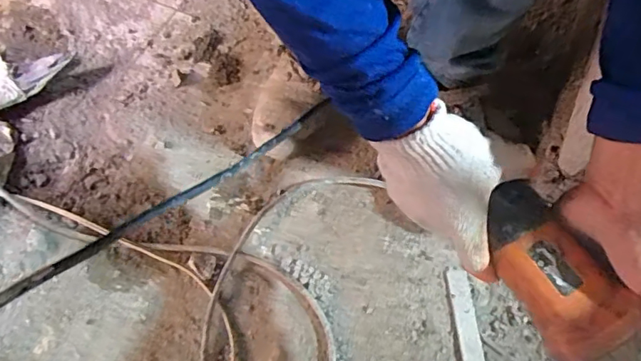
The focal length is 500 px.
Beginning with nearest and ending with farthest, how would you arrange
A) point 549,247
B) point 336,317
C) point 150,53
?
1. point 549,247
2. point 336,317
3. point 150,53

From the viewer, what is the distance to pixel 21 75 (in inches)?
32.11

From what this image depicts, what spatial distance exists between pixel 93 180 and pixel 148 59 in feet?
0.819

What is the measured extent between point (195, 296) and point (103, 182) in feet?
0.775

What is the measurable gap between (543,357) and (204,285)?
0.438 metres

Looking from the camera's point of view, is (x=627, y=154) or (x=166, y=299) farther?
(x=166, y=299)

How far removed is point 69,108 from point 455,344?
69.4cm

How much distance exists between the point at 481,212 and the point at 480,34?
0.297m

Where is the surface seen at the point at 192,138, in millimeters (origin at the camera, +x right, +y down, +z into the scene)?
(-211, -71, 813)

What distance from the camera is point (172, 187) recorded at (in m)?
0.779

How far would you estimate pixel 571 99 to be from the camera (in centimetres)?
70.2

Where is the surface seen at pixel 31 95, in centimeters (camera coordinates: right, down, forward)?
(-48.6, -14.3, 80.8)

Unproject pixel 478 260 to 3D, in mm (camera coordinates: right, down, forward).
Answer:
(125, 63, 418)

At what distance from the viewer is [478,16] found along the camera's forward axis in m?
0.588

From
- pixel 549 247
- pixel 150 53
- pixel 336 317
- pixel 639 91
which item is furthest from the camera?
pixel 150 53

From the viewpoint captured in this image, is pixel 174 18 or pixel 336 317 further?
pixel 174 18

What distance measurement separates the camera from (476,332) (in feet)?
2.193

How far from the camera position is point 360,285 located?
70.2 centimetres

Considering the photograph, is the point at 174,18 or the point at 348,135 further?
the point at 174,18

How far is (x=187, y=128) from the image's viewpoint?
0.819 m

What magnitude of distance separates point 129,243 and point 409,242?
39.8 cm

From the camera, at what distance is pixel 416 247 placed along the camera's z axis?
722 millimetres

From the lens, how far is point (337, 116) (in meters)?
0.793
